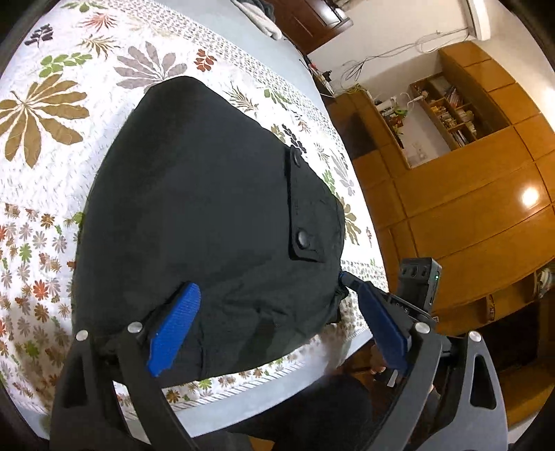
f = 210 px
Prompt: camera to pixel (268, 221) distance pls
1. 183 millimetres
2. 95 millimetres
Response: 1.

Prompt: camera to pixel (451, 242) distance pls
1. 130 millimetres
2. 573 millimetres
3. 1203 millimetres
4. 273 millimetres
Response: 3.

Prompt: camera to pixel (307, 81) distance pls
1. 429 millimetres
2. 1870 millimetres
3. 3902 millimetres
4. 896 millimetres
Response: 4.

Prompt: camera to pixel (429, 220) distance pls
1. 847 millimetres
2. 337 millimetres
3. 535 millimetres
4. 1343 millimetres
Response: 4.

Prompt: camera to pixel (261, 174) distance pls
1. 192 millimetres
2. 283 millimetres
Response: 1.

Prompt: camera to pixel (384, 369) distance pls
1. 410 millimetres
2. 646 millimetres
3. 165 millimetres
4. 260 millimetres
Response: 4.

